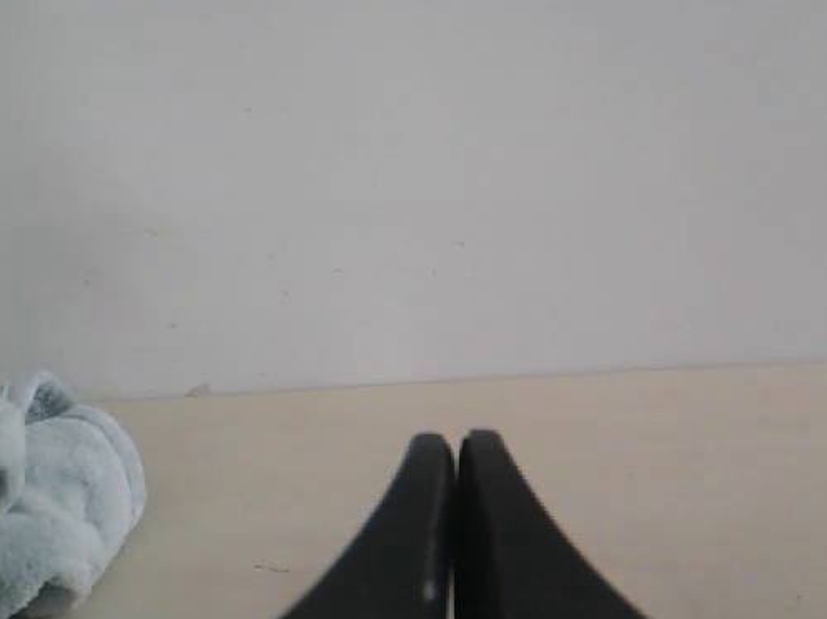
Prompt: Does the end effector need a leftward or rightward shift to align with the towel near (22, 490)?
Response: Pretty sure it's left.

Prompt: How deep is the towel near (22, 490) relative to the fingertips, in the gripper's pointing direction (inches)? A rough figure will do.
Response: Around 10 in to go.

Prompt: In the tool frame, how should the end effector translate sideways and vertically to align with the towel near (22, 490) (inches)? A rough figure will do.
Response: Shift 9 in to the left and 7 in down.

